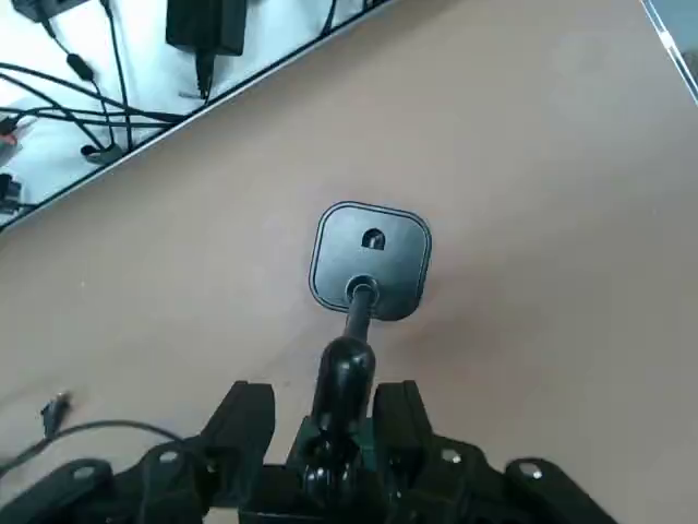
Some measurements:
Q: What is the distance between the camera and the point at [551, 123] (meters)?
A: The camera is 0.465 m from the point at [551, 123].
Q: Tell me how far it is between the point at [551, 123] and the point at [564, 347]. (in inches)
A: 9.8 in or so.
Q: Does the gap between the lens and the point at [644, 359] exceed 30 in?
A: No
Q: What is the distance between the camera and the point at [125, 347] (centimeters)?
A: Depth: 49.3 cm.
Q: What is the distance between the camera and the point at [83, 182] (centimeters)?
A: Somewhere near 49.4 cm.
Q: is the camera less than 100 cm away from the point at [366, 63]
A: Yes
